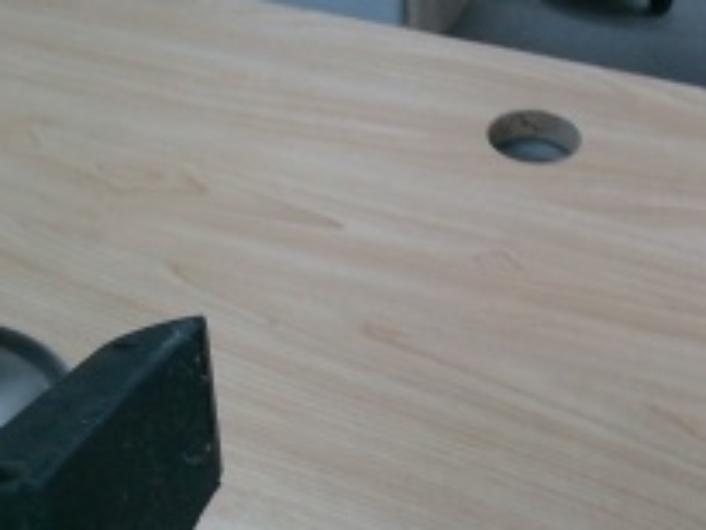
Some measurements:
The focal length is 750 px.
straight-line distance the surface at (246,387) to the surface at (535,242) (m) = 0.14
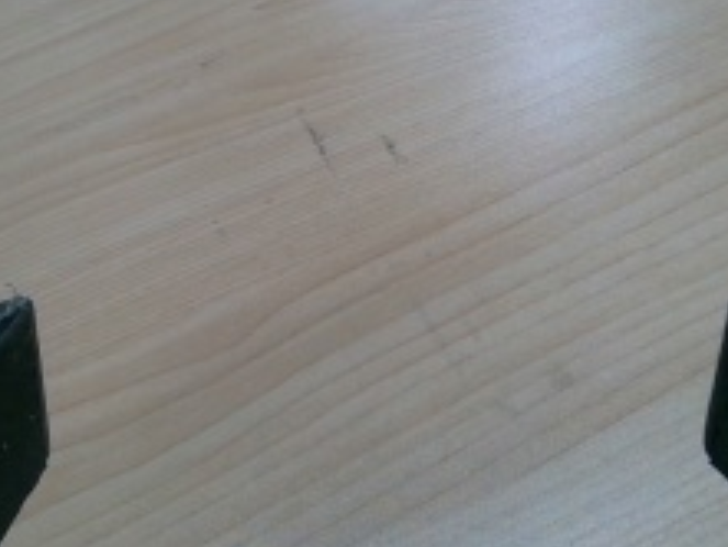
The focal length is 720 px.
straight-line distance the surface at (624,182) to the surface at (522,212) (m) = 0.03
